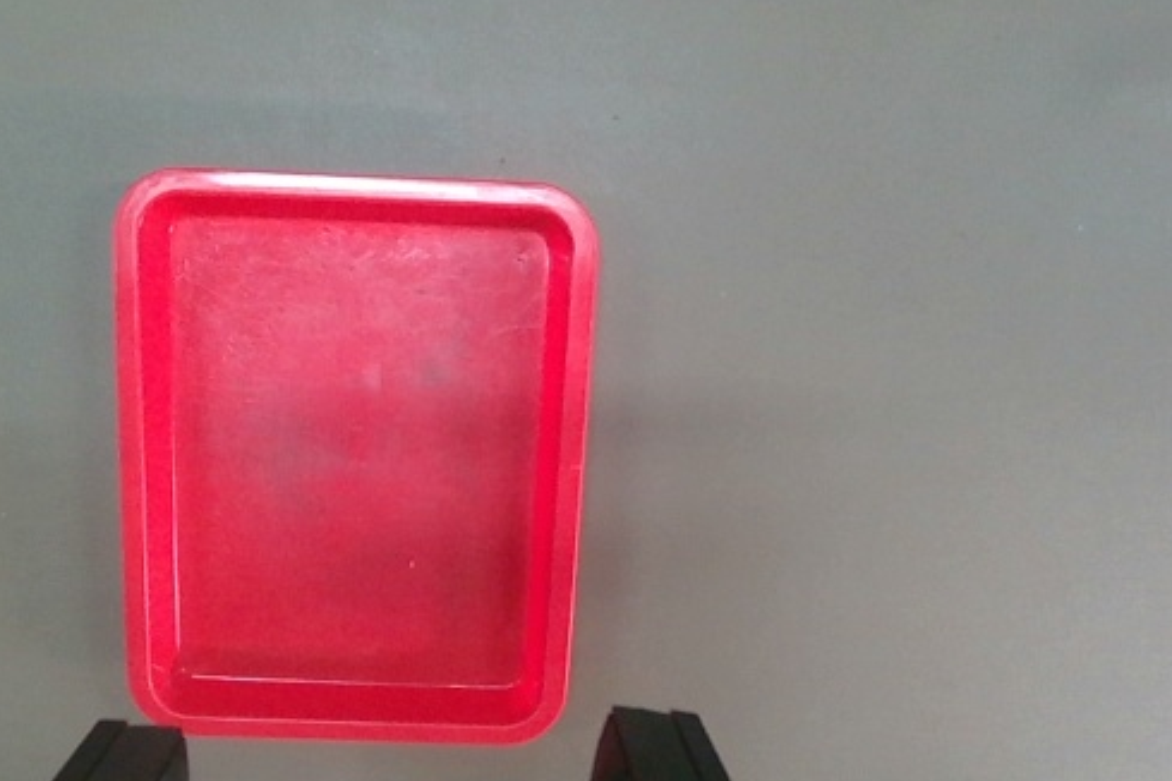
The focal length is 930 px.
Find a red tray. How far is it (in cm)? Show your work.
Pixel: (351, 353)
Opposite edges: (341, 735), (358, 177)
Size in the image = √((358 - 341)² + (735 - 177)²) = 558 px
True size ≈ 33.1 cm
Distance from the camera = focal length × true size / size in the image = 930 × 33.1 / 558 = 55.2 cm
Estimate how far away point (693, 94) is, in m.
0.519
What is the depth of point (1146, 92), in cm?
52.2
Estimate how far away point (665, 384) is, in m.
0.552
